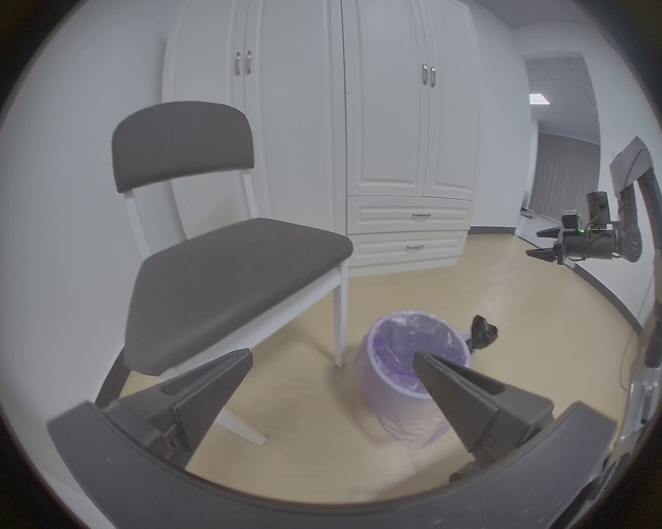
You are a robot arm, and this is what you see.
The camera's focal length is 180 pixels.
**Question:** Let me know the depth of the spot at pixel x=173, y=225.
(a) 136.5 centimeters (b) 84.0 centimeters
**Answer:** b

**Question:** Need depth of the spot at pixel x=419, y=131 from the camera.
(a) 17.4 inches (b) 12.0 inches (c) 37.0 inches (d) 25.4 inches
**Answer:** d

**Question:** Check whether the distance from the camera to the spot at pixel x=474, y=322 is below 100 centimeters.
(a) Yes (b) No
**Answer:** a

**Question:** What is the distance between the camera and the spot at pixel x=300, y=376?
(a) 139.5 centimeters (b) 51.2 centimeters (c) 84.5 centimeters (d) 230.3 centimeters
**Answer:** b

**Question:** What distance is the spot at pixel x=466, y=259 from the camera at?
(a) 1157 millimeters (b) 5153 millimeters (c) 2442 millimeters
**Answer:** a

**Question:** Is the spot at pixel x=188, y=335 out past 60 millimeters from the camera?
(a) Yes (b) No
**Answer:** a

